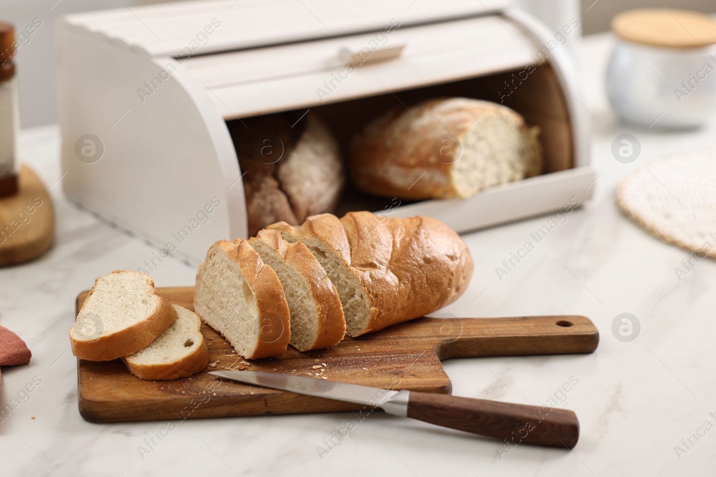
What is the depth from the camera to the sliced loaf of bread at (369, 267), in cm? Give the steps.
Edge pixels: (266, 228), (450, 228)
Actual size across the line of sight ≈ 12.8 cm
Apparent size = 450 − 266 = 184 px
Focal length ≈ 1580 px
Depth = focal length × actual size ÷ apparent size = 1580 × 12.8 ÷ 184 = 109.9 cm
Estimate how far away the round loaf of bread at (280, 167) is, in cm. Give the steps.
Edge pixels: (276, 114), (297, 225)
Actual size across the line of sight ≈ 8.9 cm
Apparent size = √((297 − 276)² + (225 − 114)²) = 113 px
Depth = focal length × actual size ÷ apparent size = 1580 × 8.9 ÷ 113 = 124.4 cm
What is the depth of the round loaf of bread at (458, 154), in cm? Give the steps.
Edge pixels: (350, 147), (541, 147)
Actual size across the line of sight ≈ 15.5 cm
Apparent size = 541 − 350 = 191 px
Depth = focal length × actual size ÷ apparent size = 1580 × 15.5 ÷ 191 = 128.2 cm
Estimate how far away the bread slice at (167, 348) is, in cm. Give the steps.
Edge pixels: (196, 314), (137, 377)
Actual size across the line of sight ≈ 5.6 cm
Apparent size = √((196 − 137)² + (377 − 314)²) = 86 px
Depth = focal length × actual size ÷ apparent size = 1580 × 5.6 ÷ 86 = 102.9 cm
